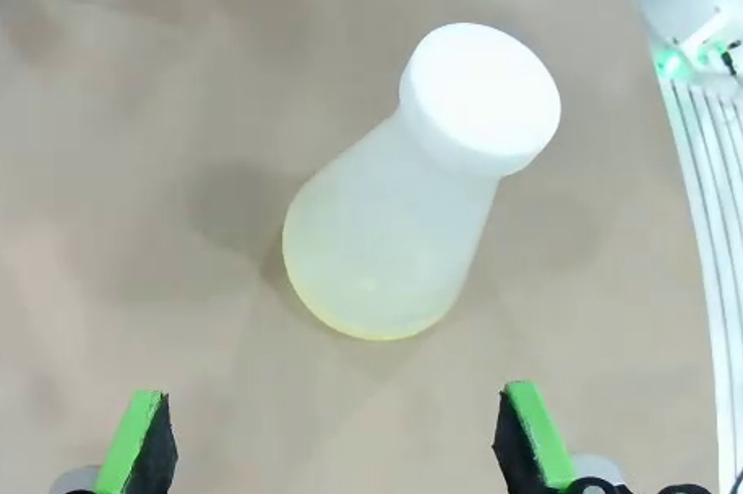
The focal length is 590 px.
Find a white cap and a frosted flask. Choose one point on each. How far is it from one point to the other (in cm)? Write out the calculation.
White cap: pixel (477, 94), depth: about 17.4 cm
Frosted flask: pixel (383, 227), depth: about 22.8 cm
Difference in the image plane: about 4.7 cm
Depth difference = 22.8 - 17.4 = 5.4 cm
Straight-line distance = sqrt(difference in the image plane^2 + depth difference^2) = sqrt(4.7^2 + 5.4^2) = 7.2 cm
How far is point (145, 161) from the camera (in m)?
0.33
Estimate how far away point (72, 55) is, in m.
0.35
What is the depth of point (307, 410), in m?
0.30
